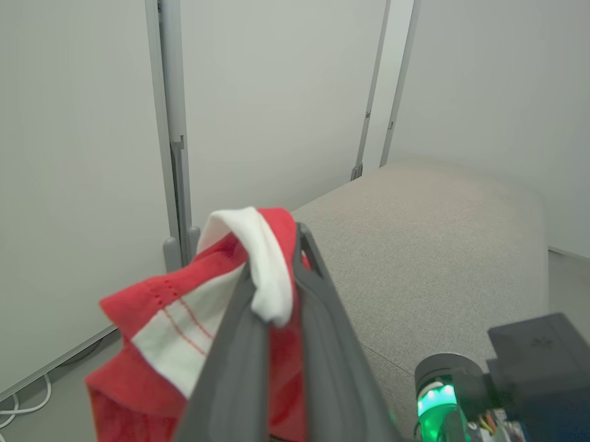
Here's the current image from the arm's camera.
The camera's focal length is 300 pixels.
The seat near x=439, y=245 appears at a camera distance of 60.9 cm.
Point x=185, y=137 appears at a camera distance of 72.6 cm.
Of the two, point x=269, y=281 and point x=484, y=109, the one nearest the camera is point x=269, y=281.
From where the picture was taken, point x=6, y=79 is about 42.3 cm away.
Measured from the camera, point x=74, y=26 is 46.9 cm away.
